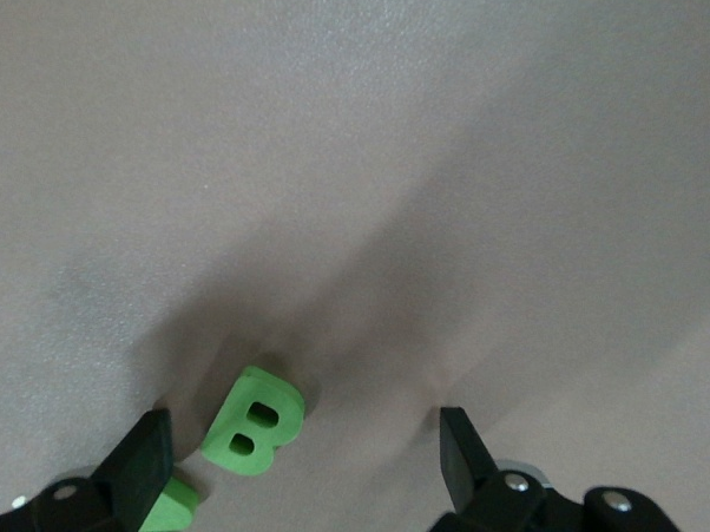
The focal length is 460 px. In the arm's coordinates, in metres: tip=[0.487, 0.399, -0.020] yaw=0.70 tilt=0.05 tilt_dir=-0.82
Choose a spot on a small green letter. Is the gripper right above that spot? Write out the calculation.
Small green letter: at (260, 416)
Going straight down, the gripper lands at: (305, 416)
Error right in the picture ≈ -0.013 m
Error up in the picture ≈ 0.011 m
Picture right, in the arm's axes = (cos(yaw), sin(yaw)) = (cos(0.70), sin(0.70)) = (0.765, 0.644)
Picture up, in the arm's axes = (-sin(yaw), cos(yaw)) = (-0.644, 0.765)
Move = error right × picture right + error up × picture up = -0.013 × (0.765, 0.644) + 0.011 × (-0.644, 0.765) = (-0.017, 0.000) m
Goal = tip + move = (0.487, 0.399) + (-0.017, 0.000) = (0.470, 0.399) m
Distance to move = √((-0.017)² + 0.000²) = 0.017 m
Lined up (within 0.02 m)? 0.017 < 0.02, so yes
